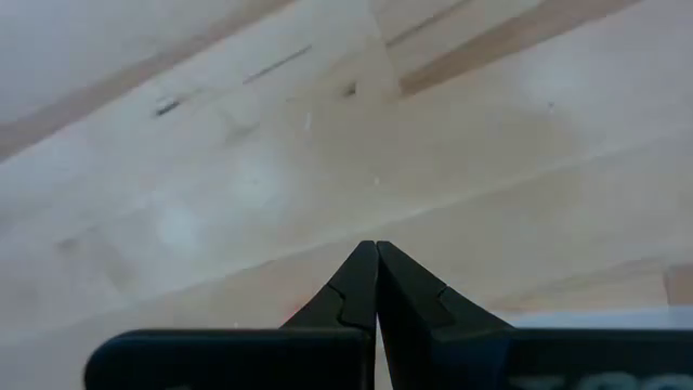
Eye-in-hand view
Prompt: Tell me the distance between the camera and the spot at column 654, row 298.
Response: 13.2 centimeters

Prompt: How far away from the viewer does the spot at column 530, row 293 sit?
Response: 14.0 centimeters

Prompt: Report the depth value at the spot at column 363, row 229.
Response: 14.1 centimeters

